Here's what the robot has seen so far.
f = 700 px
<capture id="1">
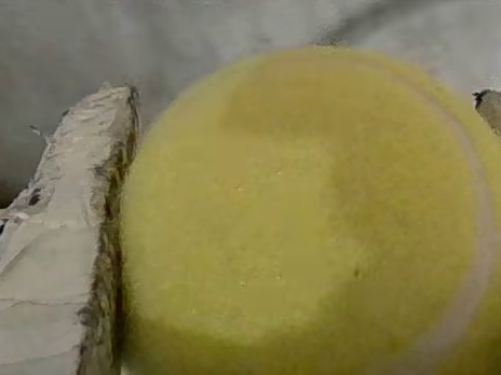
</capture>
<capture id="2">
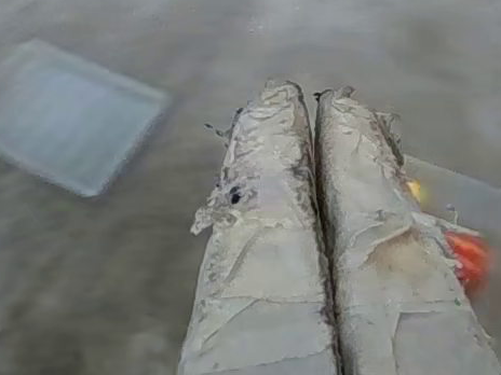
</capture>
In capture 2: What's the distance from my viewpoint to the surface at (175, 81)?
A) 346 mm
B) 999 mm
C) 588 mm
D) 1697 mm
B)
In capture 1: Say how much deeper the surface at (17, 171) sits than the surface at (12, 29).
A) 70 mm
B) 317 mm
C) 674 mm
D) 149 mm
A)
